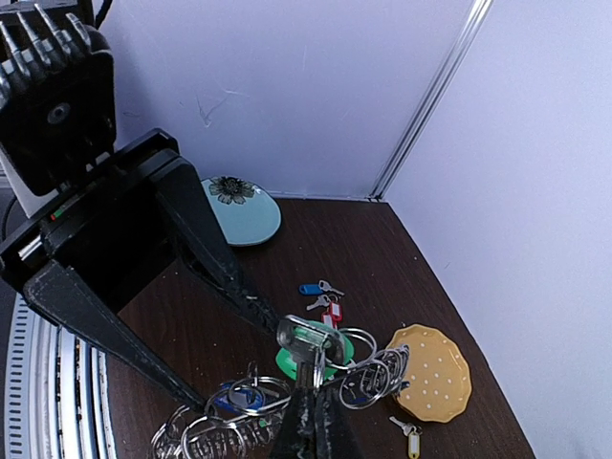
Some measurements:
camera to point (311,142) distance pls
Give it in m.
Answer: 0.748
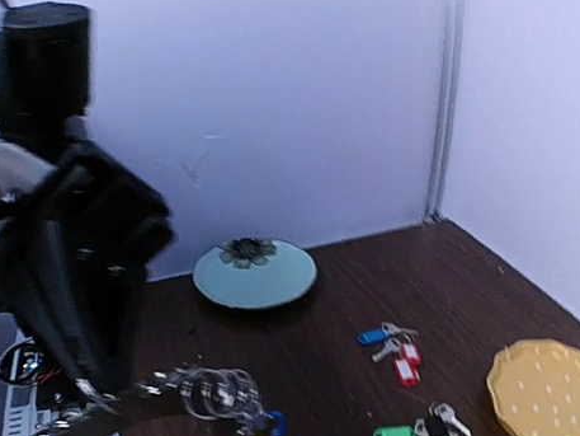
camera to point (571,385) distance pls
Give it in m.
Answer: 0.460
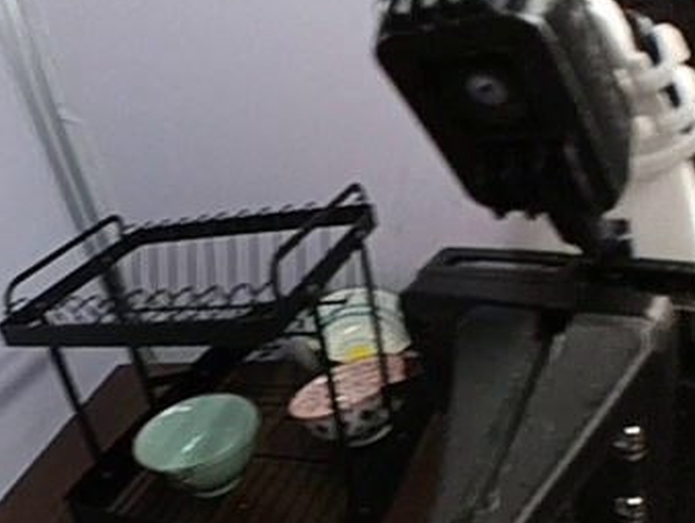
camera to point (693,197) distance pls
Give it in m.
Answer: 0.143
